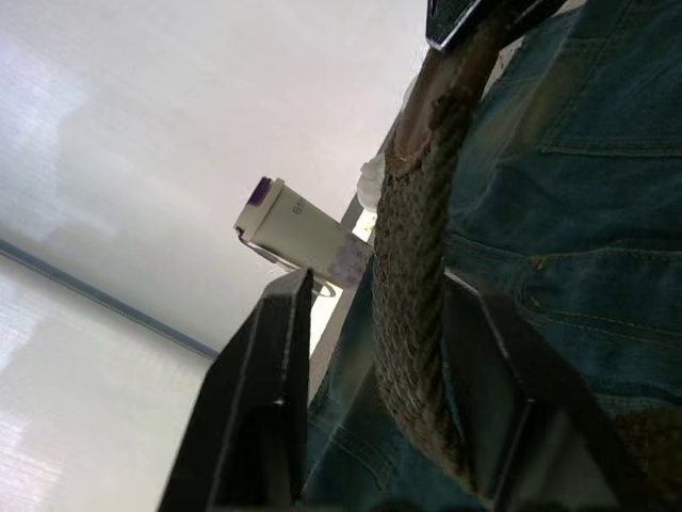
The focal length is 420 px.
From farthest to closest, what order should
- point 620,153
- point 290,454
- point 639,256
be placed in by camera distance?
point 620,153 > point 639,256 > point 290,454

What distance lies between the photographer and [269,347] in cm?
6.9

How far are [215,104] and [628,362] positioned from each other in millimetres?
828

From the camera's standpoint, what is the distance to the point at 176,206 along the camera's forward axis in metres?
0.78

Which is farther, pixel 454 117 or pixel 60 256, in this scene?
pixel 60 256

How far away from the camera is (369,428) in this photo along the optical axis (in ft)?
1.08

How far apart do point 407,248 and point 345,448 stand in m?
0.30

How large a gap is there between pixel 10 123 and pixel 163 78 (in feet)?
0.90

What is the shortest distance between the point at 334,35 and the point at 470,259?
75.6 centimetres

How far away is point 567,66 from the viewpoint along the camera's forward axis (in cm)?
34.6

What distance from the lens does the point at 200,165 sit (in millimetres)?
799

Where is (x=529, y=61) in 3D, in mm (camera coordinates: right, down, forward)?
(199, -207, 441)

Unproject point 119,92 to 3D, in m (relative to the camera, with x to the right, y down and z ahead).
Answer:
(-0.419, -0.311, 0.784)

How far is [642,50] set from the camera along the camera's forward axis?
275 millimetres

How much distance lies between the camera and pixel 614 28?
1.027ft

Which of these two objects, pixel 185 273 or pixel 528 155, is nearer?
pixel 528 155

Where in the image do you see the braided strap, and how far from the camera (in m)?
(415, 288), 0.075 m

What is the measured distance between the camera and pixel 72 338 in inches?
27.32
